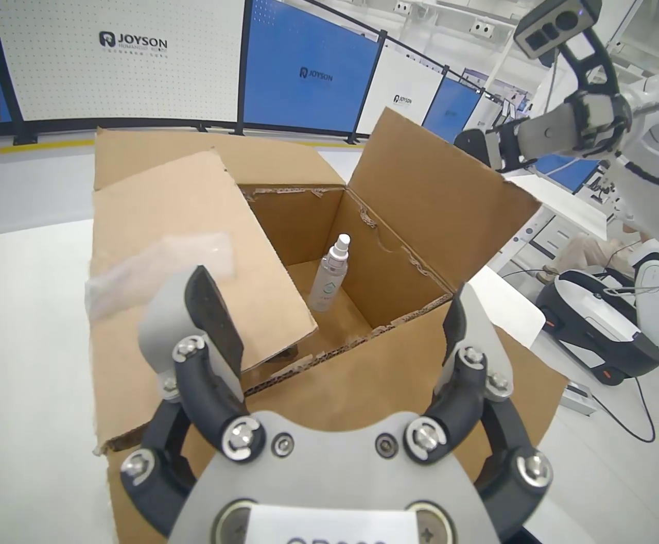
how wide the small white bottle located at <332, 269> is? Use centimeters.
3.6 centimeters
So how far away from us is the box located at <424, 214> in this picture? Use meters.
0.288 meters
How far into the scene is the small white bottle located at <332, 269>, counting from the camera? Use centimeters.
32.1 centimeters
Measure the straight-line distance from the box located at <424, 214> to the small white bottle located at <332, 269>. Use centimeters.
12.9 centimeters
